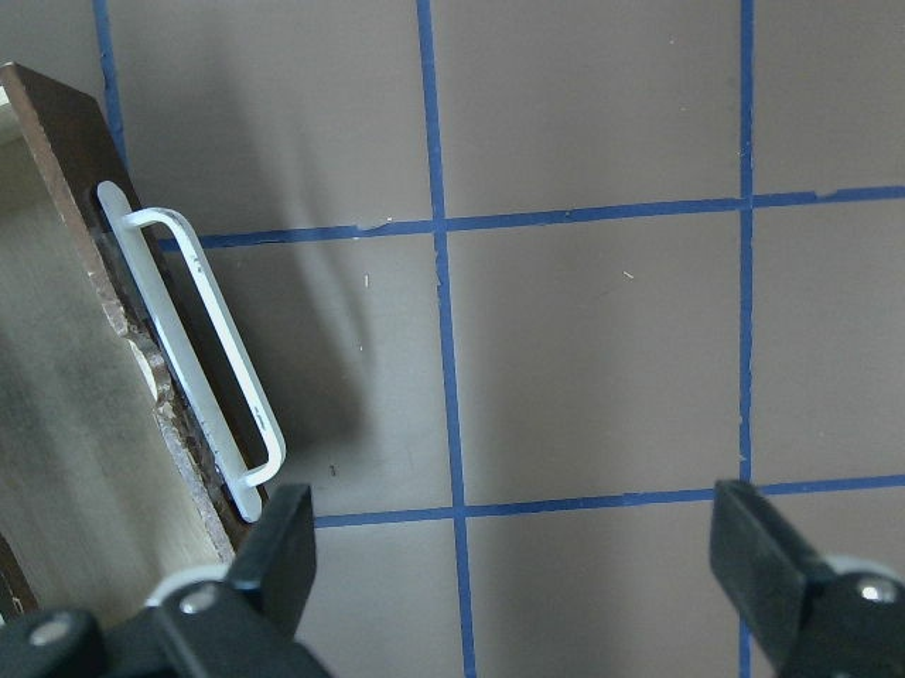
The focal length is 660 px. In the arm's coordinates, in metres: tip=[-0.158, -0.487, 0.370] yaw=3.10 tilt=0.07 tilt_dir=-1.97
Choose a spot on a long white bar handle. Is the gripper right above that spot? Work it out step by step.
Long white bar handle: pixel (127, 222)
Spot straight below the gripper: (477, 322)
Gap right in the picture ≈ -0.187 m
Gap up in the picture ≈ 0.075 m
Picture right, in the arm's axes = (cos(yaw), sin(yaw)) = (cos(3.10), sin(3.10)) = (-0.999, 0.042)
Picture up, in the arm's axes = (-sin(yaw), cos(yaw)) = (-0.042, -0.999)
Move = gap right · picture right + gap up · picture up = -0.187 · (-0.999, 0.042) + 0.075 · (-0.042, -0.999) = (0.184, -0.083) m
New position = tip + move = (-0.158, -0.487) + (0.184, -0.083) = (0.026, -0.570) m
Distance to move = √(0.184² + (-0.083)²) = 0.202 m
Lined up (within 0.02 m)? 0.202 ≥ 0.02, so no
